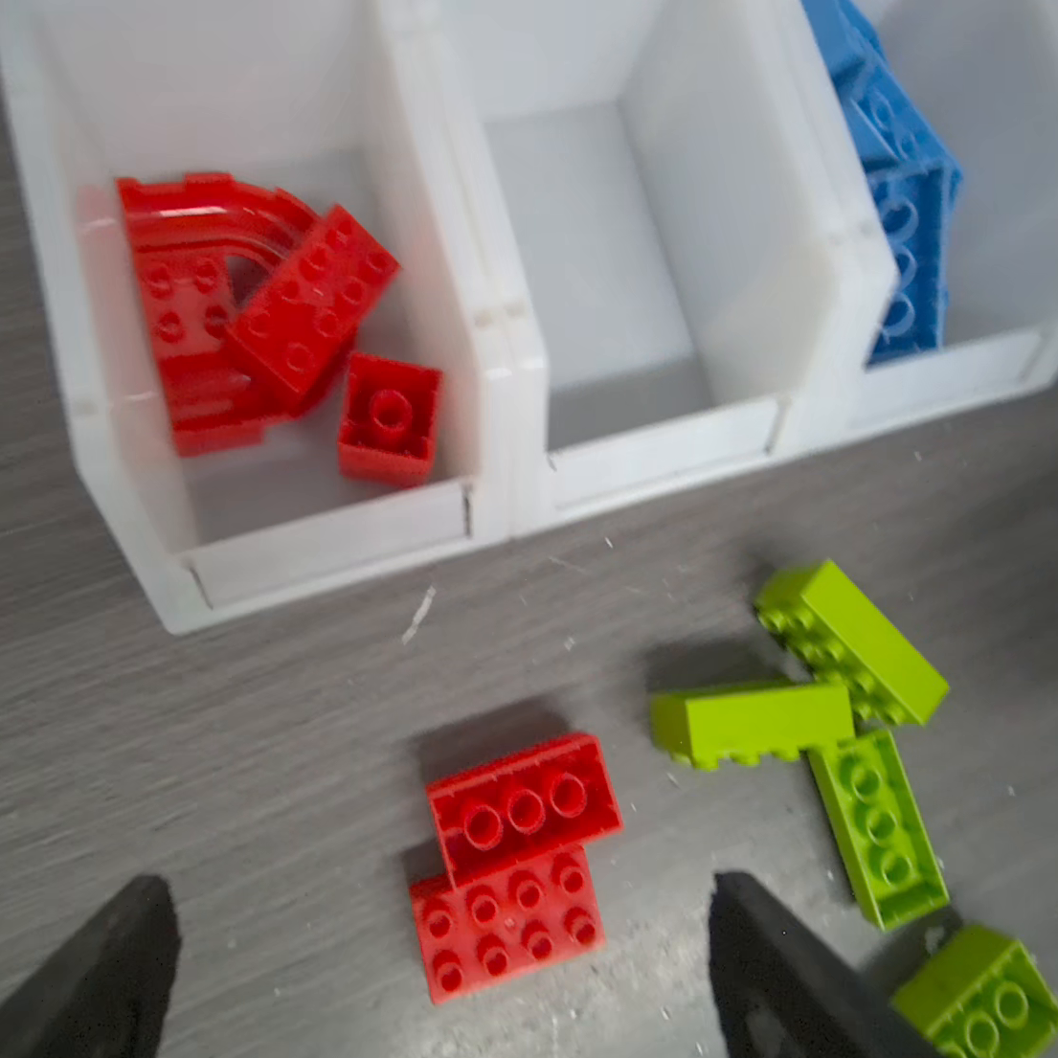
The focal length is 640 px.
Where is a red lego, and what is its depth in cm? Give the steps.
Location: (389, 416)
Endpoints: (344, 414), (435, 427)
Span in pixels = sqrt((435 - 344)**2 + (427 - 414)**2) = 92 px
Physical span ~ 3.2 cm
Depth = focal length * physical span / span in pixels = 640 * 3.2 / 92 = 22.3 cm
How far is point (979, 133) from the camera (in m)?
0.263
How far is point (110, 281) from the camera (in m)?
0.199
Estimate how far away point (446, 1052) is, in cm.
23.2
